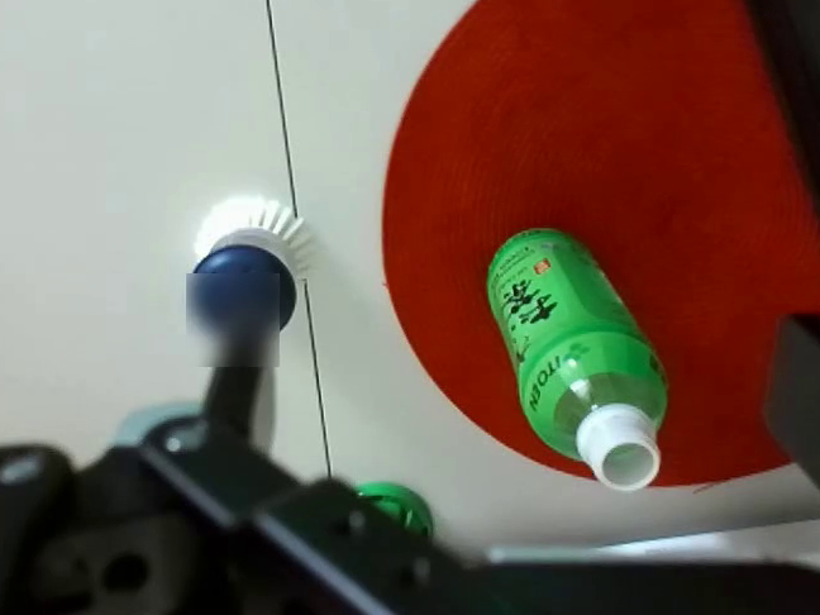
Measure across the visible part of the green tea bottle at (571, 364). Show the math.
True size ≈ 6.1 cm
Opposite edges: (519, 393), (639, 329)
Size in pixels = sqrt((639 - 519)^2 + (393 - 329)^2) = 136 px
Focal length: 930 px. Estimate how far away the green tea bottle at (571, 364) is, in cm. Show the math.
Depth = focal length * true size / size in pixels = 930 * 6.1 / 136 = 41.7 cm
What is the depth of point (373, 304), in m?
0.572
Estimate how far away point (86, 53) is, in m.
0.528
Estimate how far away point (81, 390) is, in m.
0.598
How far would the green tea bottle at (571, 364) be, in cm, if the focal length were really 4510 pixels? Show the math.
Depth = focal length * true size / size in pixels = 4510 * 6.1 / 136 = 202.3 cm
